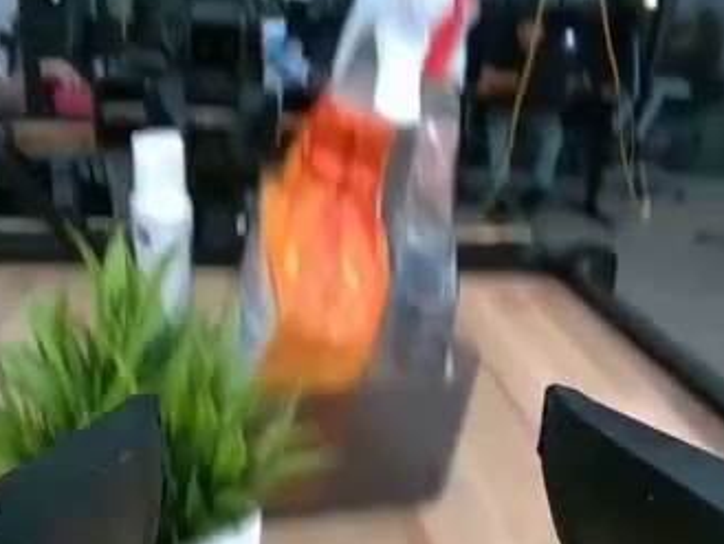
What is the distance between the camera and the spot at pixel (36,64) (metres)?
1.839

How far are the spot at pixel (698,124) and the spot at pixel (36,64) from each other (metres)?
4.275

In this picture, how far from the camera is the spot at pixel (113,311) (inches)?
9.5

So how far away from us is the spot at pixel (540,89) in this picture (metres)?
4.662

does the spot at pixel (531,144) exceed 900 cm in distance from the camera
no

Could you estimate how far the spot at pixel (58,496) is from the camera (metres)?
0.068

